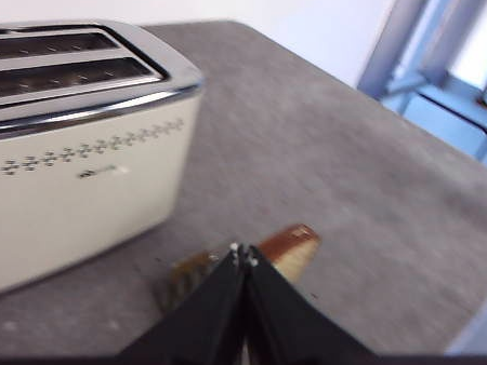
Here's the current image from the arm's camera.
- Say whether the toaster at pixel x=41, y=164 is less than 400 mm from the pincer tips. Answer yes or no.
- Yes
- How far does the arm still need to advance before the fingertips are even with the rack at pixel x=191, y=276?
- Around 27.0 cm
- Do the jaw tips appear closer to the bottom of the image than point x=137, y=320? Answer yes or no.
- No
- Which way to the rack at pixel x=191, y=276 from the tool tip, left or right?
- Left
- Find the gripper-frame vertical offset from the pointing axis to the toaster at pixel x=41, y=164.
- Down: 4.9 cm
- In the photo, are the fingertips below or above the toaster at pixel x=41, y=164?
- Below
